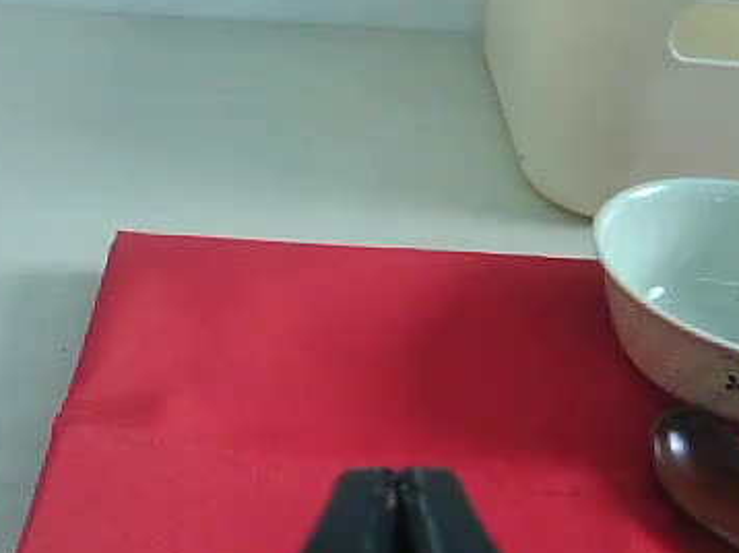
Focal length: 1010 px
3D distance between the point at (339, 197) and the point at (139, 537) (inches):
9.4
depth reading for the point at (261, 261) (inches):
17.0
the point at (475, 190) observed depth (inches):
20.6
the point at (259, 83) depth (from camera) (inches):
23.8
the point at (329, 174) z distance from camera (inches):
20.7
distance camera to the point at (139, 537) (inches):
12.2
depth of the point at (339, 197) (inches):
20.0
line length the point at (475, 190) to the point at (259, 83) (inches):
6.4
